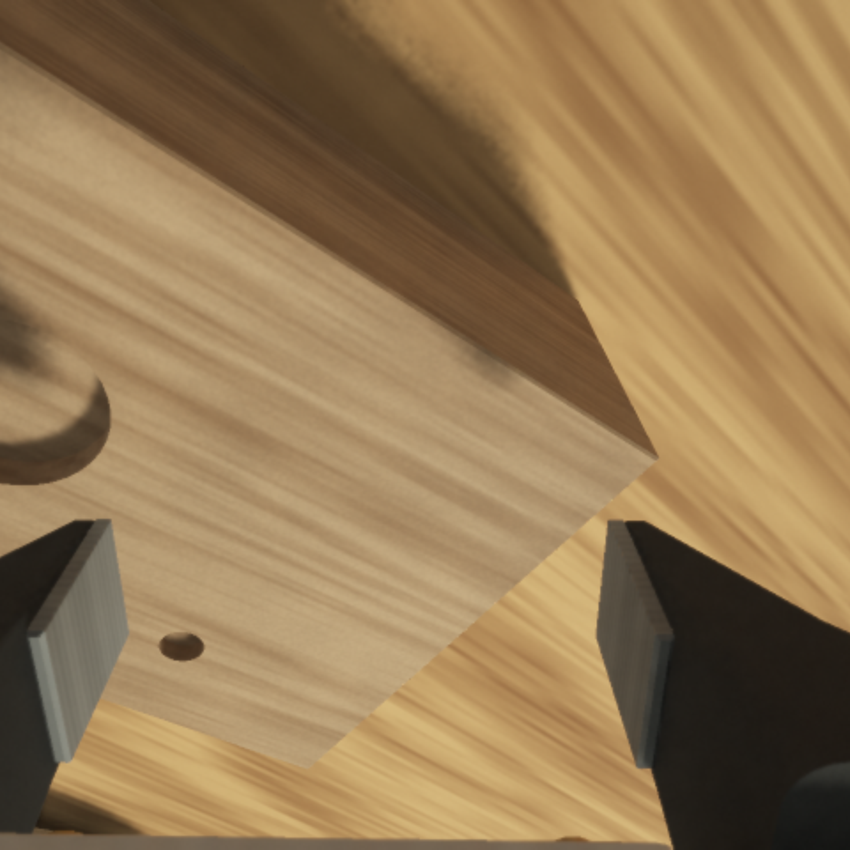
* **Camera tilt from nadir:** 38 degrees
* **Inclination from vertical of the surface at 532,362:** 0 degrees
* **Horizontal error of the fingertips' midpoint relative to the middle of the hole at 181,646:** 2.0 in
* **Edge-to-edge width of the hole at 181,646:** 0.3 in
